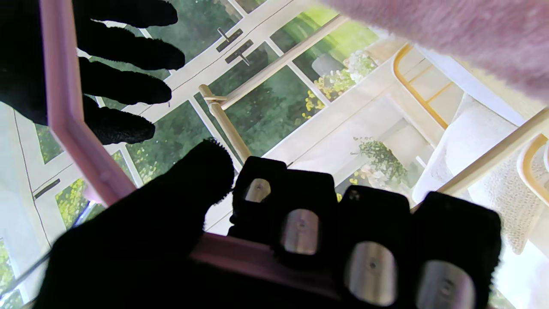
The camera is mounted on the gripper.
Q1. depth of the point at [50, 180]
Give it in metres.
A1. Depth: 0.506 metres.

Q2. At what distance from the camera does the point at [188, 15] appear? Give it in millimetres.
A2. Maybe 564 millimetres.

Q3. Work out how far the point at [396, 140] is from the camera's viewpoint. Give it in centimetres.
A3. About 45.2 centimetres.

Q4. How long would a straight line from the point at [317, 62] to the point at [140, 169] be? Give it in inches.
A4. That's roughly 17.0 inches.

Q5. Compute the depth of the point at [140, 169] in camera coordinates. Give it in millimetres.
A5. The depth is 482 millimetres.

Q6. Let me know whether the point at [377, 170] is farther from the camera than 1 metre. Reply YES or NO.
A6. NO

